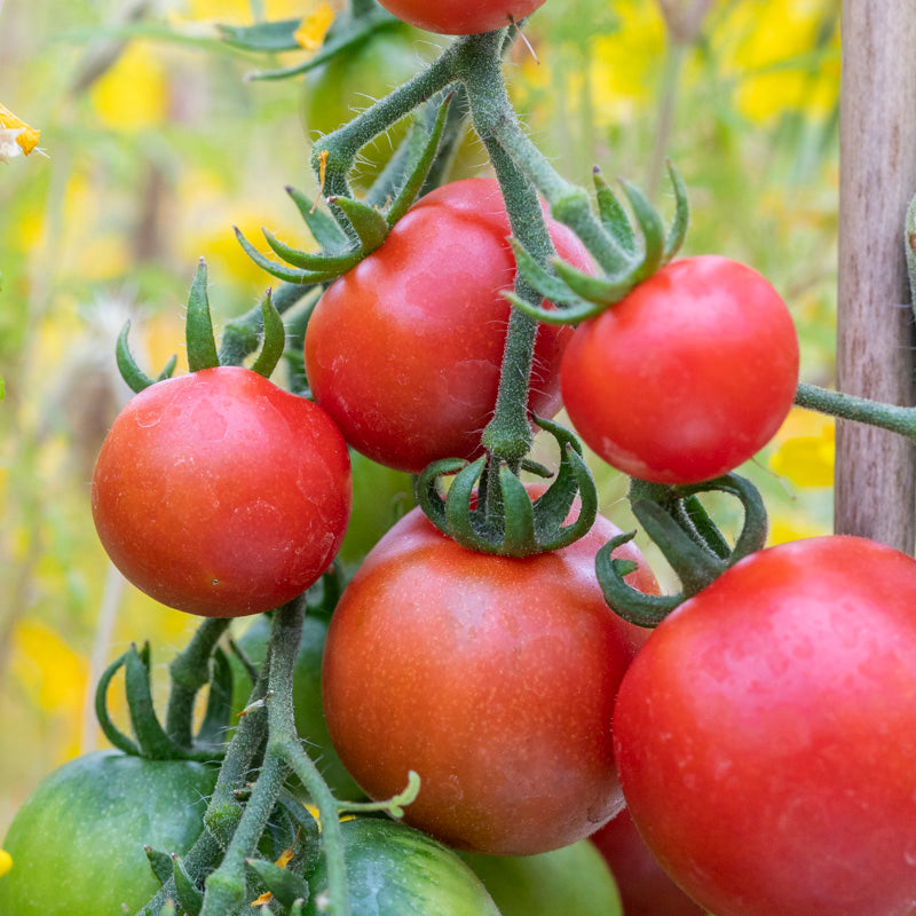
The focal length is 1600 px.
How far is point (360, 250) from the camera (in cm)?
30.6
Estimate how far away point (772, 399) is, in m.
0.26
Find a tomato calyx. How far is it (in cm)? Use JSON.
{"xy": [609, 253], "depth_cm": 26.5}
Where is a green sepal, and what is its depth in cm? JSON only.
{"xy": [419, 166], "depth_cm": 30.2}
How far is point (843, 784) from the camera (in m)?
0.26
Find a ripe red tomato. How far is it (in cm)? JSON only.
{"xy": [480, 685], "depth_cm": 29.3}
